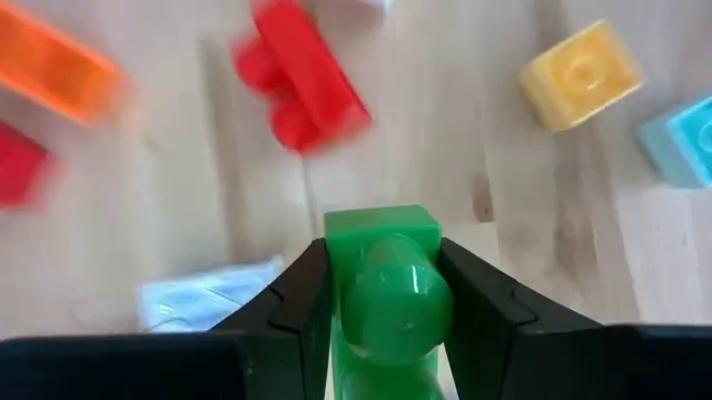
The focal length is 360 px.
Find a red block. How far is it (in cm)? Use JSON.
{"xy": [287, 67], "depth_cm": 14.9}
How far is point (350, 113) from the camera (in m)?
0.15
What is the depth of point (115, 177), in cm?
18.9
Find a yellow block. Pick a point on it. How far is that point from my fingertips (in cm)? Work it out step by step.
Where the fingertips would meet: at (389, 259), depth ≈ 10.9 cm
Yellow block: at (584, 73), depth ≈ 14.7 cm
Ahead = object depth − fingertip depth = 14.7 − 10.9 = 3.8 cm
Right of the fingertips ≈ 8.4 cm
Down from the fingertips ≈ -6.9 cm
Total distance = √(ahead² + right² + down²) = √(3.8² + 8.4² + (-6.9)²) = 11.5 cm
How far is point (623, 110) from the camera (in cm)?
16.7
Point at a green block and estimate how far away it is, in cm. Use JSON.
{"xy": [392, 322], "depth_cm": 7.8}
